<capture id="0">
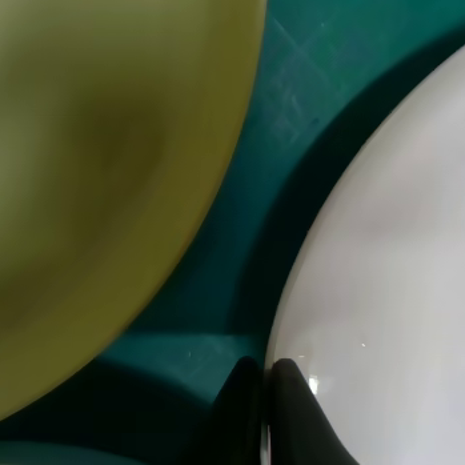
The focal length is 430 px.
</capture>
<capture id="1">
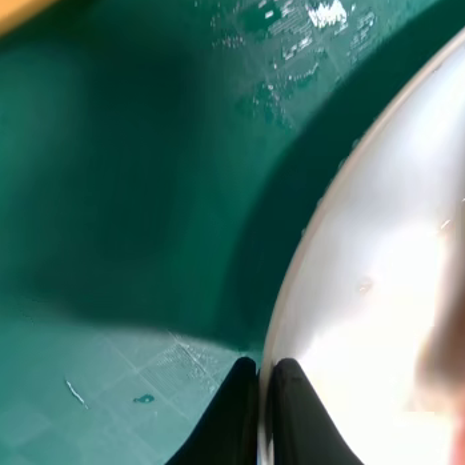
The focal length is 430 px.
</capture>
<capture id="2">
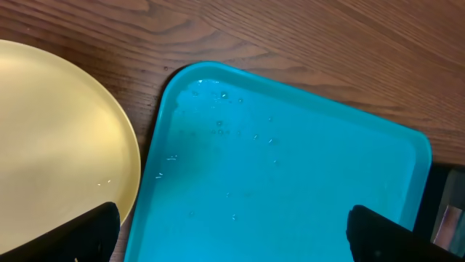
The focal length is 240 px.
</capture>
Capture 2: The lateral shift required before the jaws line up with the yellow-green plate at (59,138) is fifteen centimetres to the left.
